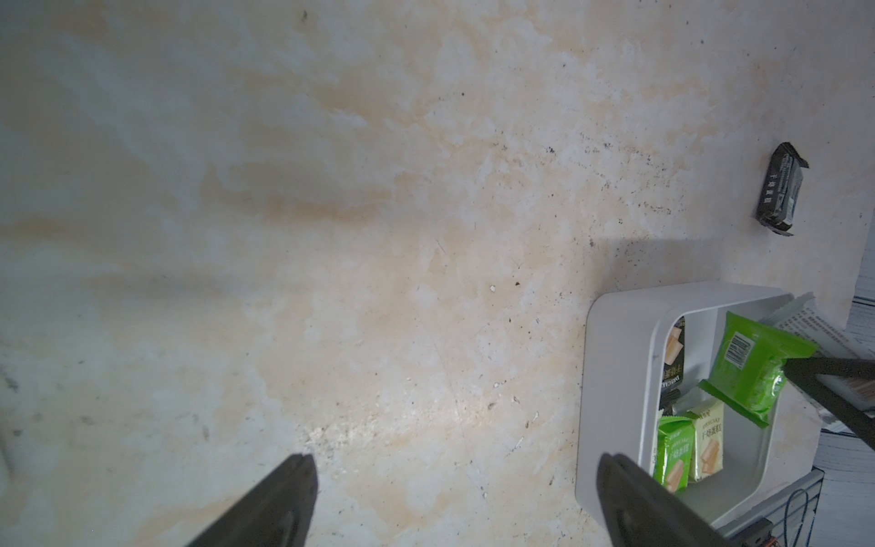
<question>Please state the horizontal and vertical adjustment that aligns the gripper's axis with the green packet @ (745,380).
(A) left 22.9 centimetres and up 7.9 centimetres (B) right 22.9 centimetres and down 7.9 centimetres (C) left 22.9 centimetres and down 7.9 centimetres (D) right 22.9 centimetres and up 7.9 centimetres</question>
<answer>B</answer>
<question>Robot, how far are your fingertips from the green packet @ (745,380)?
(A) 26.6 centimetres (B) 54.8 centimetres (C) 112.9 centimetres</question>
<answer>A</answer>
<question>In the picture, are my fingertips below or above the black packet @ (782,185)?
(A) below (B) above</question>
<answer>A</answer>
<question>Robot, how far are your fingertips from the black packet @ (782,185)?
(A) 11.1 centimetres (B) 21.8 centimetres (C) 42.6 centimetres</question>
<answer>C</answer>
